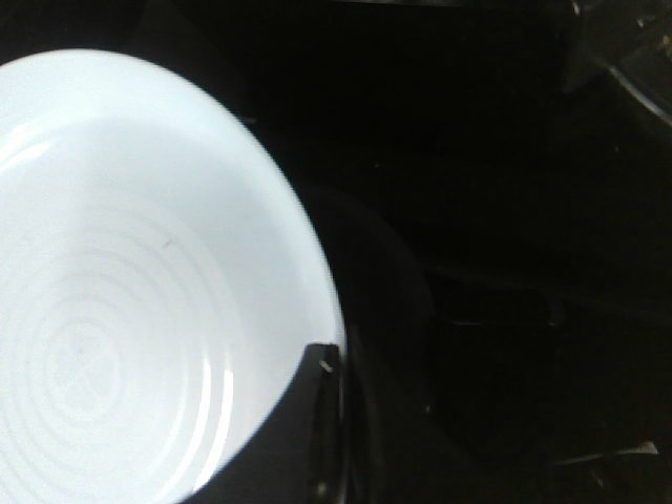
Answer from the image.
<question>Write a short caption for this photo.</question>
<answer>Close-up of tableware in a dark space</answer>
<question>How much further from the lens than the plate at pixel (127, 263) is the surface at (567, 314) (cm)? Return JSON.</question>
<answer>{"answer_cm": 2.7}</answer>
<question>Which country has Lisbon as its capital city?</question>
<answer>Lisbon is the capital city of Portugal.</answer>
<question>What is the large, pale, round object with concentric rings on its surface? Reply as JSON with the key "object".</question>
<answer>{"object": "plate"}</answer>
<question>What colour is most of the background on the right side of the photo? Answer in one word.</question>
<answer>Black</answer>
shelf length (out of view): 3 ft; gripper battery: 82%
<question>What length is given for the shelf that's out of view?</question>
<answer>3 ft</answer>
